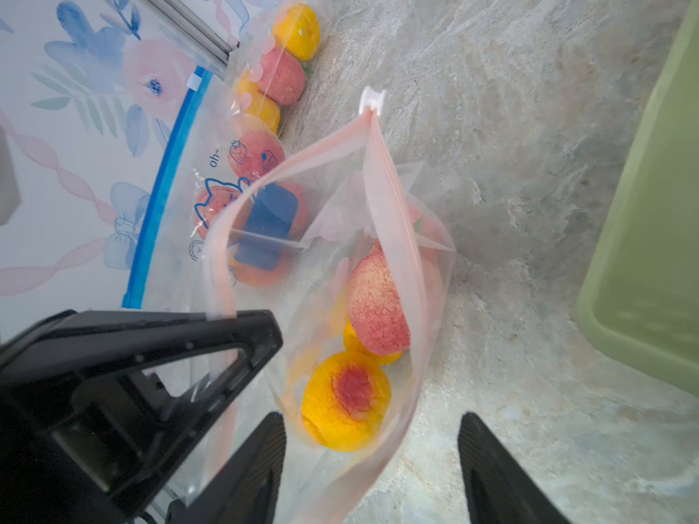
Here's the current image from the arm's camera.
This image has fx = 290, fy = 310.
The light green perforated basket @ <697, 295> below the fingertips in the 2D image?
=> no
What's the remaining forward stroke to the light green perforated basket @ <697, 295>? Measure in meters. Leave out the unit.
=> 0.095
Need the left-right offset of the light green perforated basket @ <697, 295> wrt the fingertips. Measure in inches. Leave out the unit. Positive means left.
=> -7.9
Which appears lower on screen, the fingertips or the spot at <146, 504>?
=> the spot at <146, 504>
